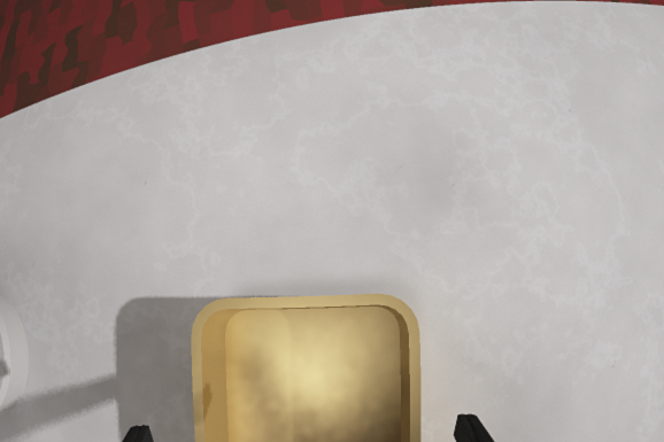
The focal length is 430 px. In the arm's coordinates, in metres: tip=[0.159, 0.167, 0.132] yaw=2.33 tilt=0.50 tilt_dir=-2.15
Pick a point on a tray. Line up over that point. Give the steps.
Tray: pixel (307, 402)
Going straight down, the gripper lands at: (325, 384)
Gap right in the image ≈ -0.010 m
Gap up in the image ≈ -0.009 m
Image right, in the arm's axes = (cos(yaw), sin(yaw)) = (cos(2.33), sin(2.33)) = (-0.688, 0.725)
Image up, in the arm's axes = (-sin(yaw), cos(yaw)) = (-0.725, -0.688)
Move = gap right × image right + gap up × image up = -0.010 × (-0.688, 0.725) + (-0.009) × (-0.725, -0.688) = (0.013, -0.001) m
Target = tip + move = (0.159, 0.167) + (0.013, -0.001) = (0.172, 0.166) m
Distance to move = √(0.013² + (-0.001)²) = 0.013 m
Lined up already (within 0.02 m)? 0.013 < 0.02, so yes
